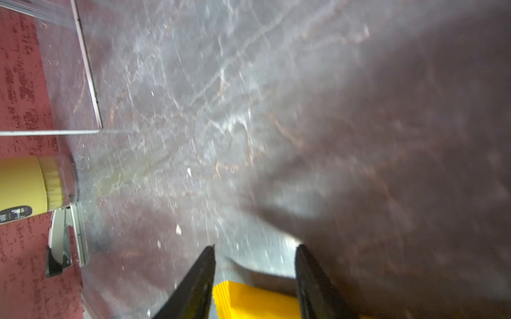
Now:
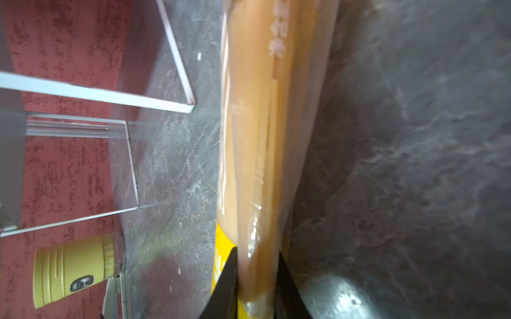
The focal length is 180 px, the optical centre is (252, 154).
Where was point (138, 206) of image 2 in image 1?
[100, 129]
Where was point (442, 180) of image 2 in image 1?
out of view
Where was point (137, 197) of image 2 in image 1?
[98, 116]
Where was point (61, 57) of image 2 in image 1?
out of view
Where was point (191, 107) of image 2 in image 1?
out of view
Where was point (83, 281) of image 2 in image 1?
[16, 212]
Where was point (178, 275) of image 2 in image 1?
[175, 233]
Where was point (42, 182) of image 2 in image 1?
out of view
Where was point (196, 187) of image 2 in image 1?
[236, 122]
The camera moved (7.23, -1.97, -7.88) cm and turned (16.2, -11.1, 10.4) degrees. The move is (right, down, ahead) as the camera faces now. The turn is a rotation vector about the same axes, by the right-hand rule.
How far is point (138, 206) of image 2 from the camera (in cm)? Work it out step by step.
In image 1: (100, 129)
Lens distortion: small
Corrected for the turn = (100, 129) rotated by (-16.2, 11.1, -10.4) degrees = (152, 202)
Shift in x = 152 - 138 = 14 px
Pixels from centre = 152 - 252 = -100 px
Depth = (focal length · move right - pixels from centre · move ahead) / shift = (180 · 7.23 - (-100) · (-7.88)) / 14 = (1301.4 - 788) / 14 = 513.4 / 14 = 36.7 cm
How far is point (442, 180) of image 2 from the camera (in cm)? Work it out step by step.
In image 1: out of view, so can't triangulate
Depth by eye ≈ 6.4 cm
